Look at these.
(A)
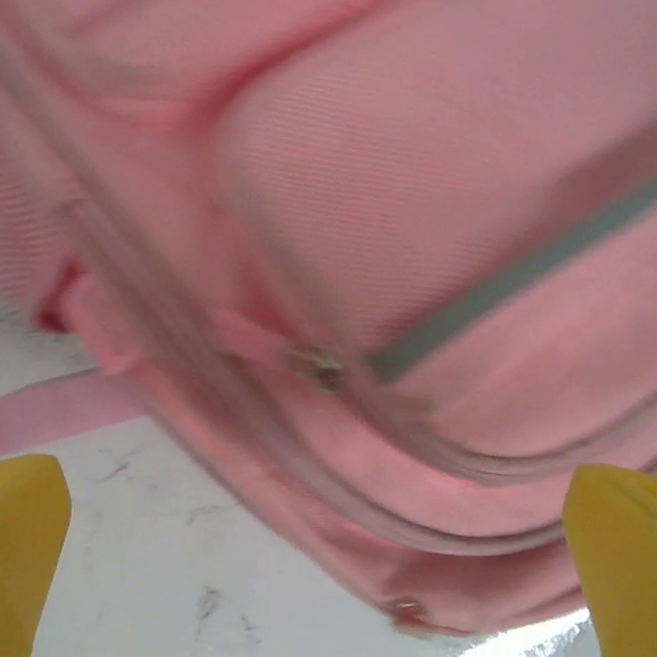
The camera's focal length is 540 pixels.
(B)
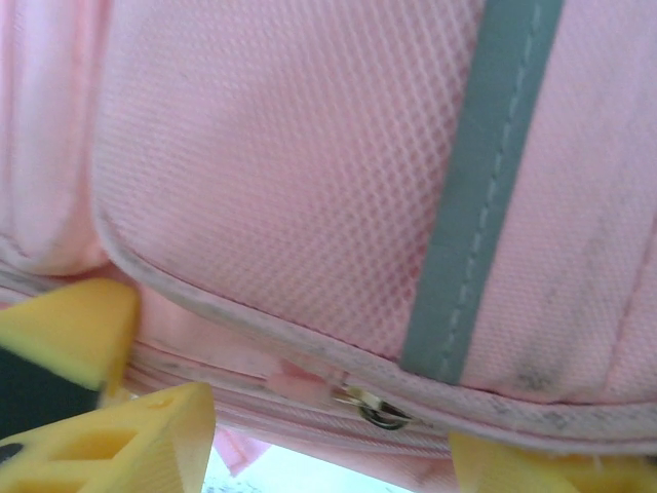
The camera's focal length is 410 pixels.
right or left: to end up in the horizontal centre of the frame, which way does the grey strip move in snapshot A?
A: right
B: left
B

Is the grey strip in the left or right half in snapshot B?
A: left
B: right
B

